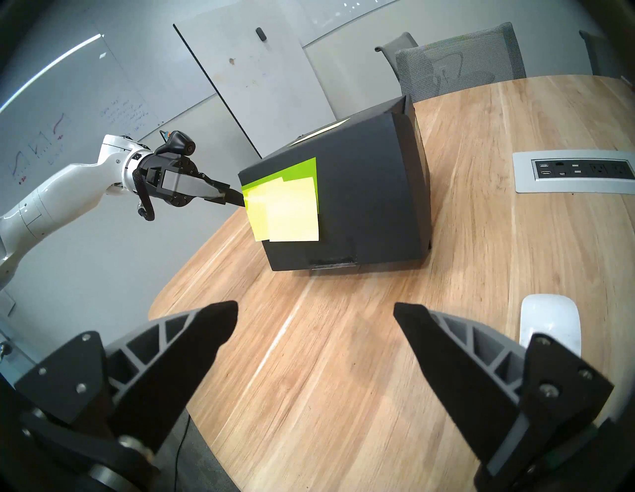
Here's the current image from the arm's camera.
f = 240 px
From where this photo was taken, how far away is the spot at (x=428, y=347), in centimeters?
approx. 8.1 cm
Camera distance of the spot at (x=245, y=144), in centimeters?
approx. 218.0 cm
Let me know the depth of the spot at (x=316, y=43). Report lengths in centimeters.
approx. 229.6 cm
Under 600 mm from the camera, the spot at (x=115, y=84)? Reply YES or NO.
NO
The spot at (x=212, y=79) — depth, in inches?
approx. 65.4 in
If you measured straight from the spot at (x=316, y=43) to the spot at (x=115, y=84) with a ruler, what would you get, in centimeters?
approx. 195.2 cm
